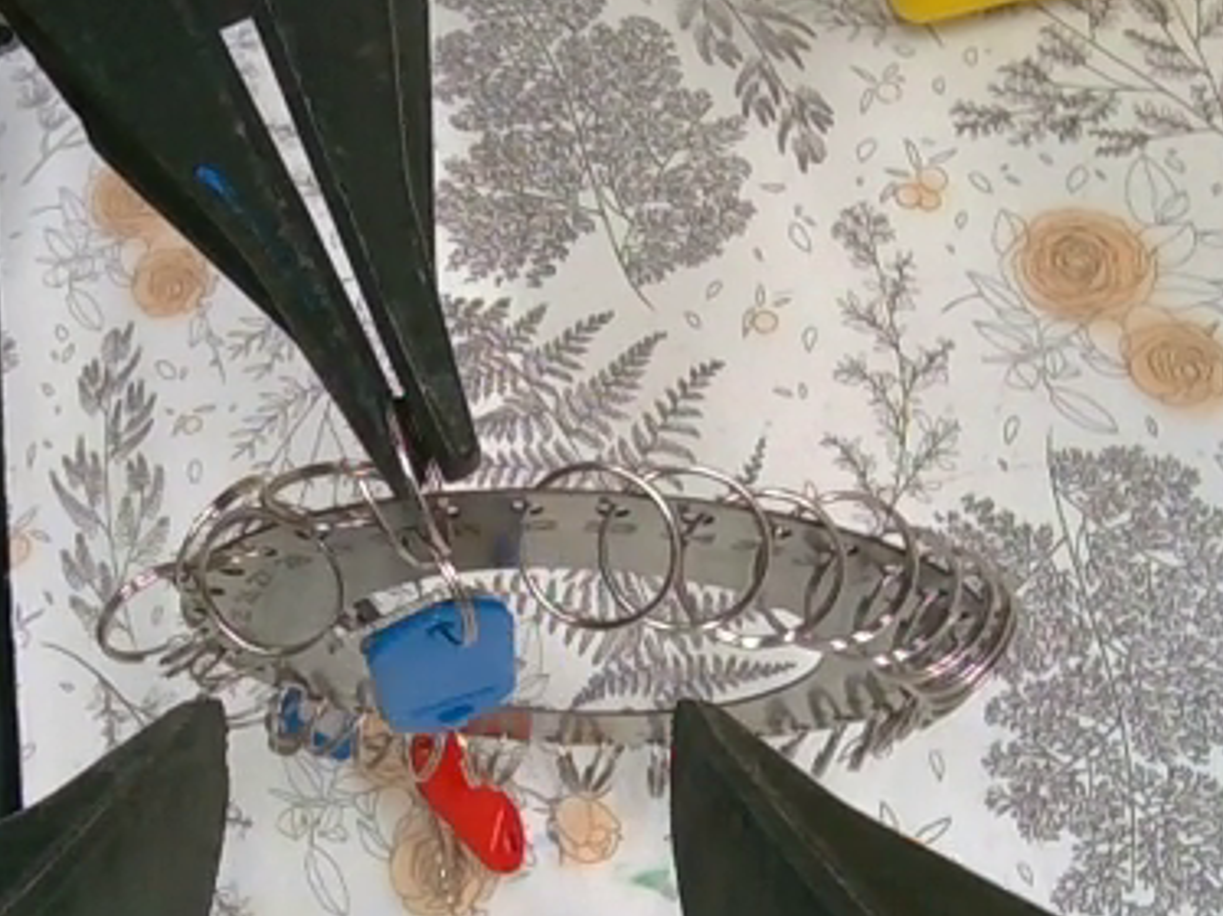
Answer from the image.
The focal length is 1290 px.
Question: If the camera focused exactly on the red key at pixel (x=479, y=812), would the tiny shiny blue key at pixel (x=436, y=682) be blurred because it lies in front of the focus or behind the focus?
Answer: in front of the focus

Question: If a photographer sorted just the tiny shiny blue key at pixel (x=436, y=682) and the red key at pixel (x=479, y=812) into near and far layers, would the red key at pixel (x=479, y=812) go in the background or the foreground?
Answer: the background

